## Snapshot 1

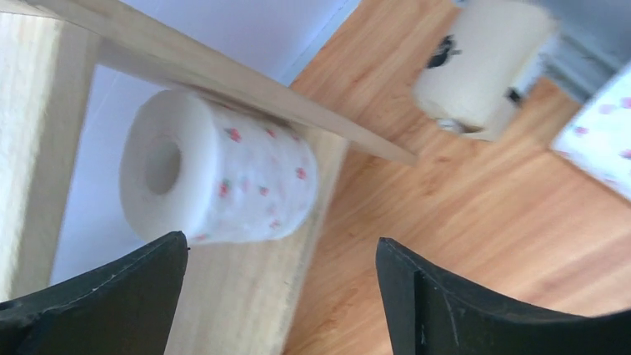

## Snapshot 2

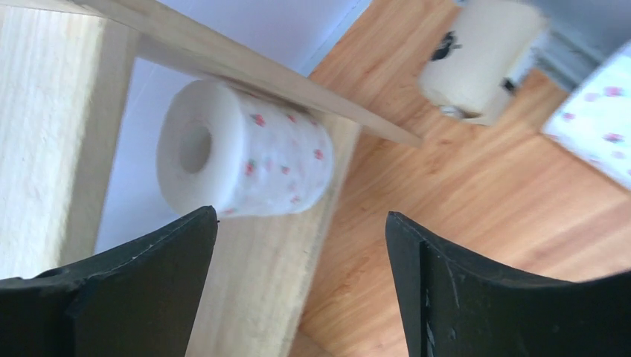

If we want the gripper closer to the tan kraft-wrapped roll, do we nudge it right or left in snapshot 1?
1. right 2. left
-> 1.
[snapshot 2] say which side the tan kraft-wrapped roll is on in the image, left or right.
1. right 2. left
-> 1.
